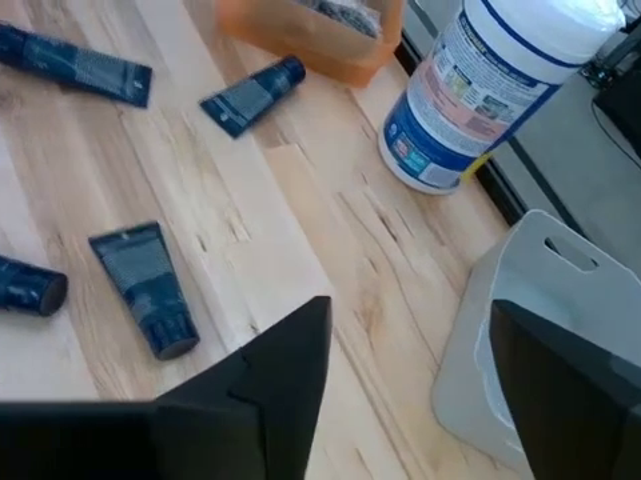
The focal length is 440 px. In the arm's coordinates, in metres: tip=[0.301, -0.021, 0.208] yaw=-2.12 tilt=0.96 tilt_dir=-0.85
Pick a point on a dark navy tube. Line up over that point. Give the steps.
Dark navy tube: at (241, 104)
Going straight down, the gripper lands at: (254, 431)
Error right in the picture ≈ -0.051 m
Error up in the picture ≈ 0.270 m
Picture right, in the arm's axes = (cos(yaw), sin(yaw)) = (cos(-2.12), sin(-2.12)) = (-0.522, -0.853)
Picture up, in the arm's axes = (-sin(yaw), cos(yaw)) = (0.853, -0.522)
Move = error right · picture right + error up · picture up = -0.051 · (-0.522, -0.853) + 0.270 · (0.853, -0.522) = (0.257, -0.097) m
Goal = tip + move = (0.301, -0.021) + (0.257, -0.097) = (0.558, -0.118) m
Length of the move = √(0.257² + (-0.097)²) = 0.275 m
Lined up before the move (within 0.02 m)? 0.275 ≥ 0.02, so no
